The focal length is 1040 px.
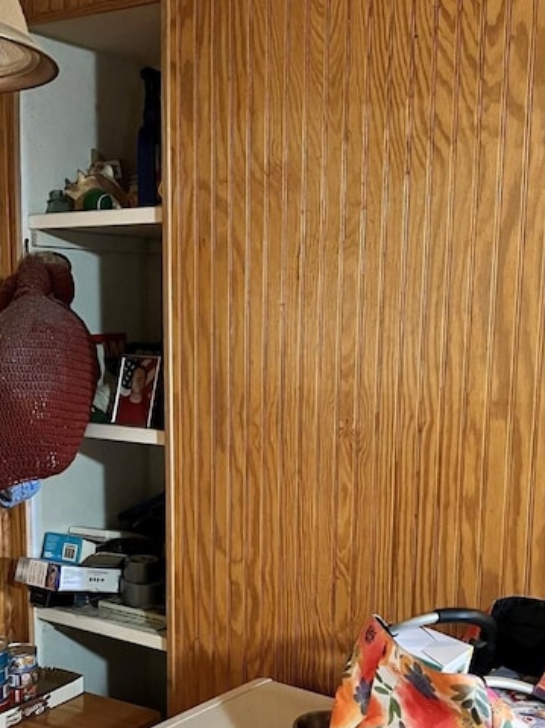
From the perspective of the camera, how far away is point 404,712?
1229 mm

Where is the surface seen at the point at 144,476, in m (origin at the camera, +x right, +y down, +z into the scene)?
(-0.32, 0.28, 2.54)

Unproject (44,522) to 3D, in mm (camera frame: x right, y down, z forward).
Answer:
(-509, 353, 2286)

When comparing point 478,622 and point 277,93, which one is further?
point 277,93

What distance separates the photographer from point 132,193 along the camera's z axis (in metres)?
2.22

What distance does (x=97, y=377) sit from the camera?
2187mm

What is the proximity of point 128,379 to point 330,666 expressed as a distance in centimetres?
74

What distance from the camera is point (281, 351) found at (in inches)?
73.4

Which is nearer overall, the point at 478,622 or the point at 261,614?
the point at 478,622

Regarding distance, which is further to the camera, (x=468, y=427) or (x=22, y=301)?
(x=22, y=301)

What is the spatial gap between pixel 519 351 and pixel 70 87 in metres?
1.24

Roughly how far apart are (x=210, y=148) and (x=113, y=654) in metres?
1.22

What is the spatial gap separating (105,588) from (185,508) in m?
0.32

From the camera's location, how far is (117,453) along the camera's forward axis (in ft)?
8.07

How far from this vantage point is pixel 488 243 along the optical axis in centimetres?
165

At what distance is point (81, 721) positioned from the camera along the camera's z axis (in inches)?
80.0

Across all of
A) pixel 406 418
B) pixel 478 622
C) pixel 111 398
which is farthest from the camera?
pixel 111 398

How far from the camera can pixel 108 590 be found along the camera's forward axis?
216cm

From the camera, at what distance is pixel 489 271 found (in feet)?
5.43

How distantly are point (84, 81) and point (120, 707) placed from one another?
4.51 feet

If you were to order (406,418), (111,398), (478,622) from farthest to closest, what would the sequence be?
(111,398), (406,418), (478,622)

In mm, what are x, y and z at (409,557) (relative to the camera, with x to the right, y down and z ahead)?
(231, 326, 1733)

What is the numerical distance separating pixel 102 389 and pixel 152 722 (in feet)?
2.31
